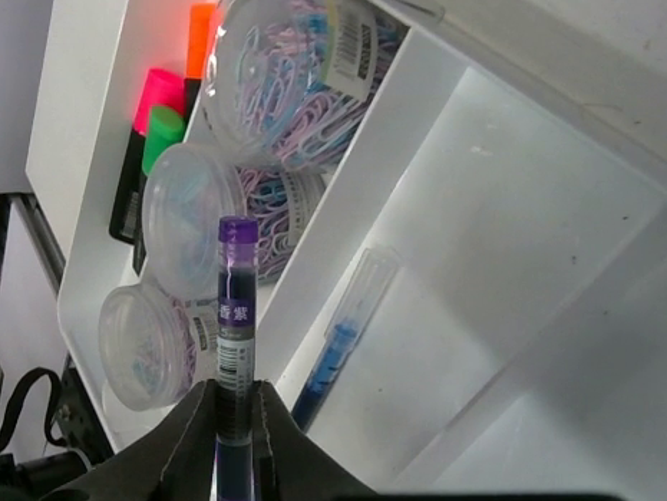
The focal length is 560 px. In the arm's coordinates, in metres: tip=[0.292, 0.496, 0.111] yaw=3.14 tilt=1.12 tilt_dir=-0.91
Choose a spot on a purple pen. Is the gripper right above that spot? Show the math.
Purple pen: at (235, 289)
Where the gripper would land: (420, 366)
Gap right in the picture ≈ 0.011 m (measured parallel to the ground, though from here the point appears left of the landing spot)
Gap up in the picture ≈ 0.028 m
Picture right, in the arm's axes = (cos(yaw), sin(yaw)) = (cos(3.14), sin(3.14)) = (-1.000, 0.002)
Picture up, in the arm's axes = (-sin(yaw), cos(yaw)) = (-0.002, -1.000)
Move = gap right × picture right + gap up × picture up = 0.011 × (-1.000, 0.002) + 0.028 × (-0.002, -1.000) = (-0.011, -0.028) m
New position = tip + move = (0.292, 0.496) + (-0.011, -0.028) = (0.281, 0.468) m
Length of the move = √((-0.011)² + (-0.028)²) = 0.030 m
Lined up (within 0.02 m)? 0.030 ≥ 0.02, so no
